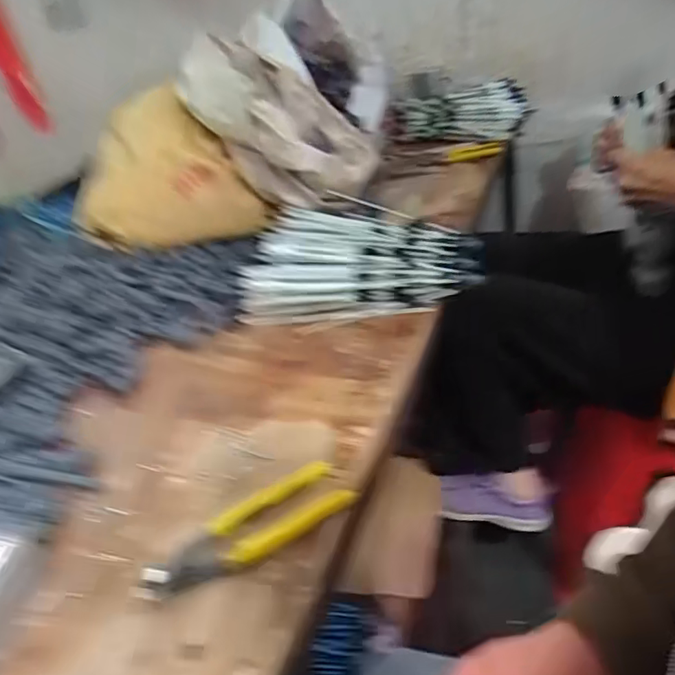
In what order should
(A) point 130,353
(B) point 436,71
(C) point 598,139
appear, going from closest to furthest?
(A) point 130,353
(C) point 598,139
(B) point 436,71

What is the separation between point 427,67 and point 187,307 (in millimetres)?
1033

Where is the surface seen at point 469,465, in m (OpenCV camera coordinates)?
(0.299, 0.291, 1.210)

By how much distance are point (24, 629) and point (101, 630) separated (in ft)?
0.194

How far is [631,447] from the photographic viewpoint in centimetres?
93.9

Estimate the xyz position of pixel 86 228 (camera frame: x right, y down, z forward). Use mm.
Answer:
(-415, -180, 883)

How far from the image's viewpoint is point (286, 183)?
0.876 metres

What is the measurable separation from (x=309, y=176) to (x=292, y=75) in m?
0.359

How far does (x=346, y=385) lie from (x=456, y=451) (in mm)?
696

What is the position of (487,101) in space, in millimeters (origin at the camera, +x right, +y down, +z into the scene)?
(366, -579, 1307)

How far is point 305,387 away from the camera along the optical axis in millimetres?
578

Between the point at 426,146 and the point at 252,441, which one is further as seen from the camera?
the point at 426,146

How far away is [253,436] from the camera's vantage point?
0.526 metres

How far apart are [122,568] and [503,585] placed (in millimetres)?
969

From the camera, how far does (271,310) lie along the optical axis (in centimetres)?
71.0

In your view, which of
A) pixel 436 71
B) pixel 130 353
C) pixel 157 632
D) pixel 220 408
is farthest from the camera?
pixel 436 71

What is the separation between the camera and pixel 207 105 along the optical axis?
84.9 centimetres

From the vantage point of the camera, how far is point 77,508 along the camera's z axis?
0.482 meters

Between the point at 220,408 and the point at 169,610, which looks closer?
the point at 169,610

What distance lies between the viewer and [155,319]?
0.753m

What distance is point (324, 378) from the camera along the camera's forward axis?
0.585 m

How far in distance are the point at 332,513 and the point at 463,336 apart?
1.942 ft

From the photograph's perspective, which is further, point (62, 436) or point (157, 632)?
point (62, 436)
